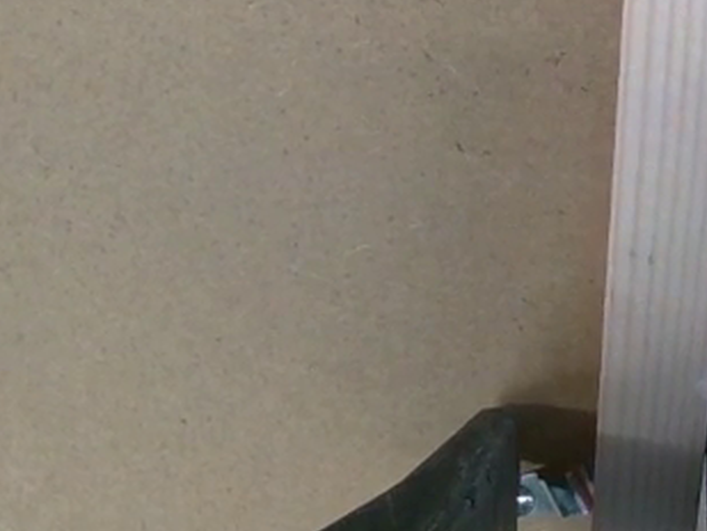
**Please report the distance between the lens and the point at (545, 408). Tell me briefly.**
I'd say 157 millimeters.

**Please report the distance between the lens and the point at (364, 197). Tell me briefly.**
I'd say 153 millimeters.

**Please report the distance between the lens and the point at (145, 19). Tell me briefly.**
I'd say 154 millimeters.

**Please report the distance between the lens and the point at (181, 120). Tell me briefly.**
I'd say 158 millimeters.

**Please report the distance between the lens and the point at (294, 477). Tell me briefly.**
I'd say 182 millimeters.

**Please report the distance between the lens and the point at (120, 200). Tell me briefly.**
I'd say 168 millimeters.

